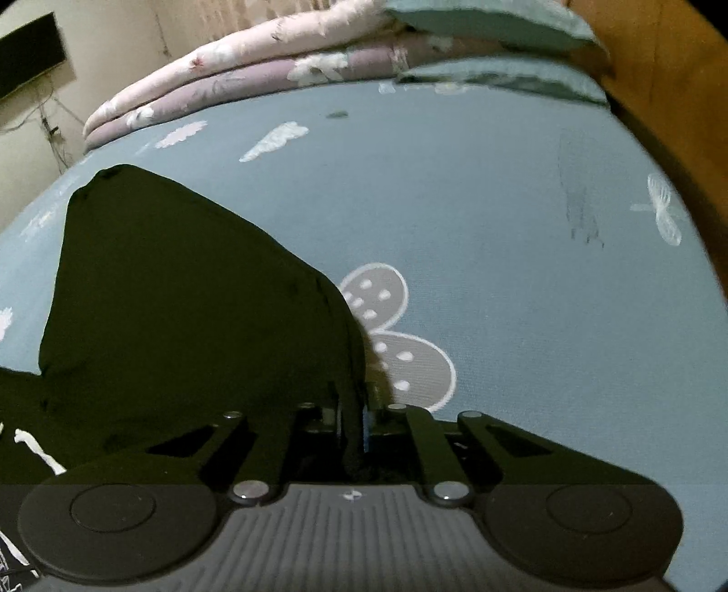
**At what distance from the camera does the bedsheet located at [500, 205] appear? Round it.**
Around 10 in.

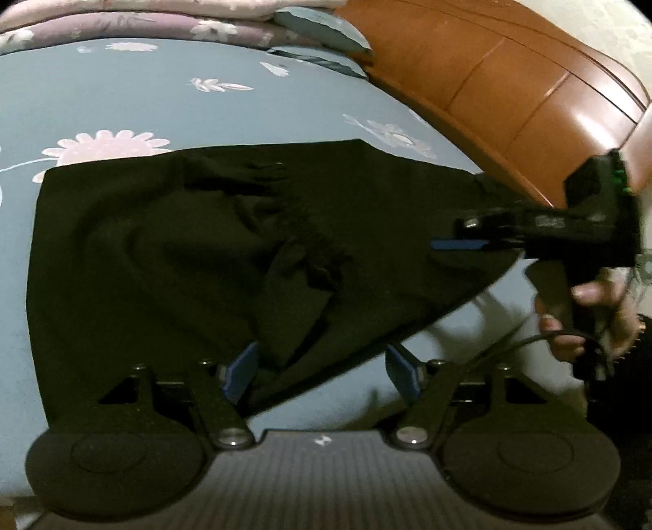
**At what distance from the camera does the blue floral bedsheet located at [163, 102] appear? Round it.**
Around 12 in.

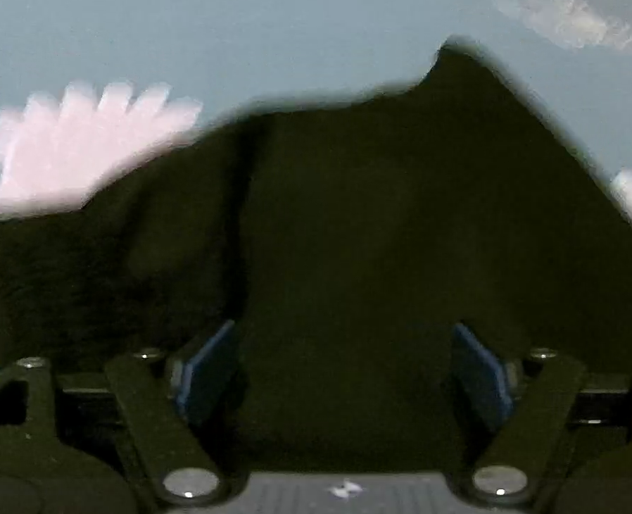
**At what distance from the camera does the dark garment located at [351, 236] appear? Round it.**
Around 9 in.

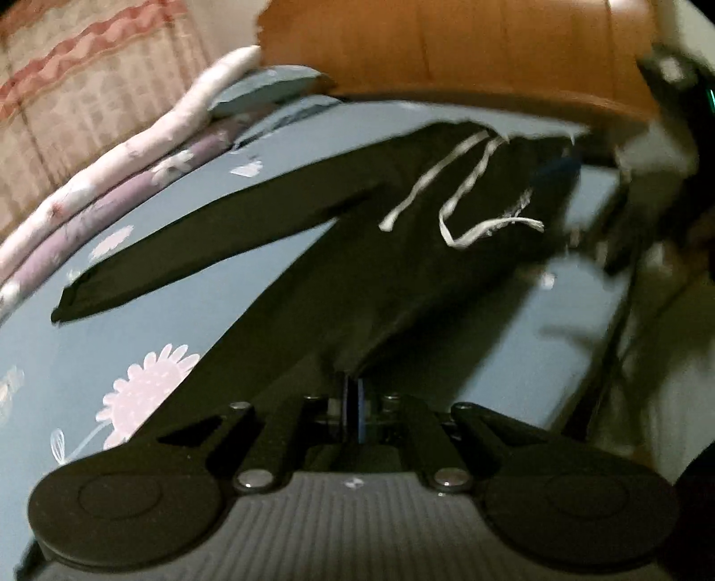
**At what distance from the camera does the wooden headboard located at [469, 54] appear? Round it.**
Around 24 in.

